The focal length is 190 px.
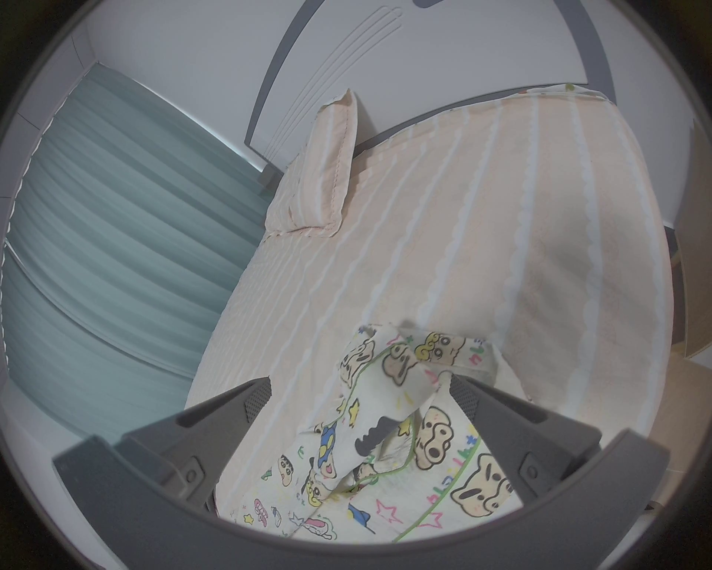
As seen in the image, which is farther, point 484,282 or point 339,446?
point 484,282

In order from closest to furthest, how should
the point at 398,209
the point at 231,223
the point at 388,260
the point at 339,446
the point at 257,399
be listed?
the point at 257,399 < the point at 339,446 < the point at 388,260 < the point at 398,209 < the point at 231,223

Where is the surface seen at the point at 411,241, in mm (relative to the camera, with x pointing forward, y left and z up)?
(264, -79, 64)

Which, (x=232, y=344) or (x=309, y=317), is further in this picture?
(x=232, y=344)

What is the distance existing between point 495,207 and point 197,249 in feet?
5.337

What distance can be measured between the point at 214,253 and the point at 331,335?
140.8 centimetres

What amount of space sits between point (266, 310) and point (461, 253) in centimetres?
50.1

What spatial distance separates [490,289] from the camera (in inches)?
6.41

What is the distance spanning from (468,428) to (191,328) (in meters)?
1.748

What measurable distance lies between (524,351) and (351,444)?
0.157 m

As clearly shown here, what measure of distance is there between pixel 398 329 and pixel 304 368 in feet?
0.573

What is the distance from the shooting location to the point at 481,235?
0.193 m

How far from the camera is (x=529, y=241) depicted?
15.0 cm

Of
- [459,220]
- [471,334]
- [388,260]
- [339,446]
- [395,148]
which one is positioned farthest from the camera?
[395,148]

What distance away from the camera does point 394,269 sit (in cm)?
26.0

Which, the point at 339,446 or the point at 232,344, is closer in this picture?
the point at 339,446

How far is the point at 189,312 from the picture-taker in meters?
1.162

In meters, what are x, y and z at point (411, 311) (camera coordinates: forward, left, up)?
(0.214, -0.064, -0.030)

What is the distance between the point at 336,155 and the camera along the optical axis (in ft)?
1.483

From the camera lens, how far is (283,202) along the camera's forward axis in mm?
655

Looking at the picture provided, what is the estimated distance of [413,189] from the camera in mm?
316

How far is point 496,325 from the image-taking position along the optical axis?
146mm

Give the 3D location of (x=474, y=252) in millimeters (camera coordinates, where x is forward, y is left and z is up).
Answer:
(190, -133, 36)
